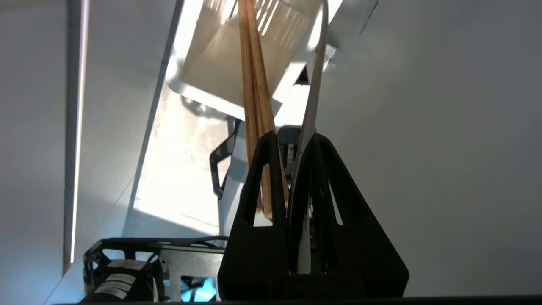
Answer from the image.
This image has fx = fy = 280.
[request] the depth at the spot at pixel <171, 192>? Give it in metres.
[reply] 1.162 metres.
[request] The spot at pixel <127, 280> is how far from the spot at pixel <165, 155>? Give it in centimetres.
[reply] 69.8 centimetres.
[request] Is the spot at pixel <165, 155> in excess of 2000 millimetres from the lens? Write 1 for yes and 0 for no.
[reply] 0
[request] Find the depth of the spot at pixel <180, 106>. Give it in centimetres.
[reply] 89.7 centimetres.
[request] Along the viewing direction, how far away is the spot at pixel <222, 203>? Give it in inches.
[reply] 31.3 inches.
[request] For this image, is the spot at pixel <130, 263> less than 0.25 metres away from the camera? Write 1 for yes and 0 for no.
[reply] 0
